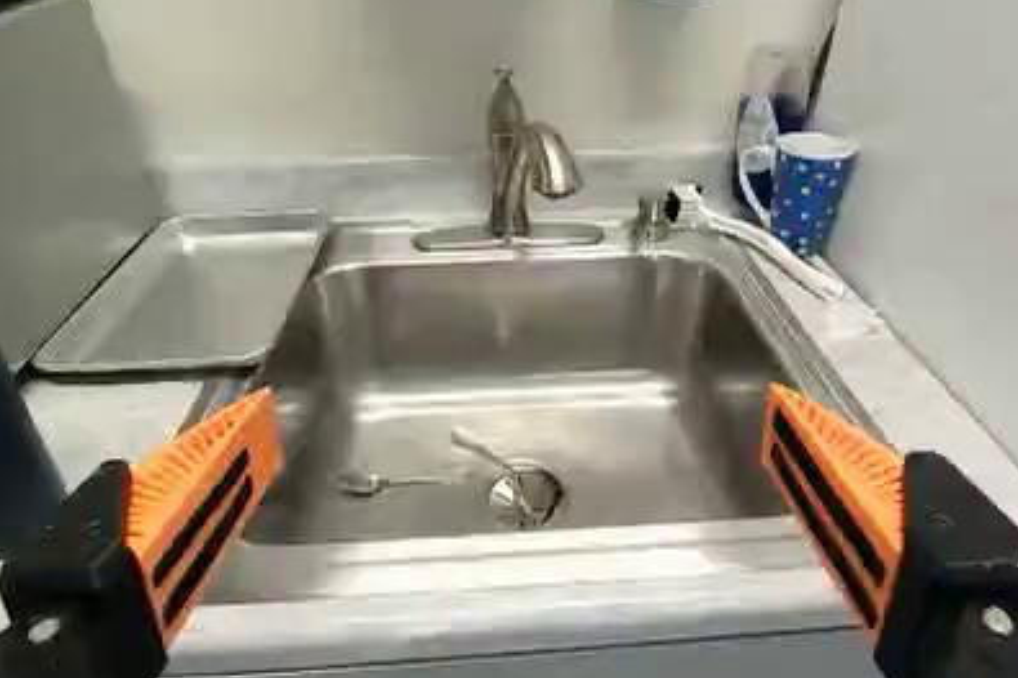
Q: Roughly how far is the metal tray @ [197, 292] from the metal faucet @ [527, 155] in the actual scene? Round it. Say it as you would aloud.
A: Forty-four centimetres.
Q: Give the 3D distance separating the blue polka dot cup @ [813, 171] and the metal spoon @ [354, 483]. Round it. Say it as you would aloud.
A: Sixty-eight centimetres.
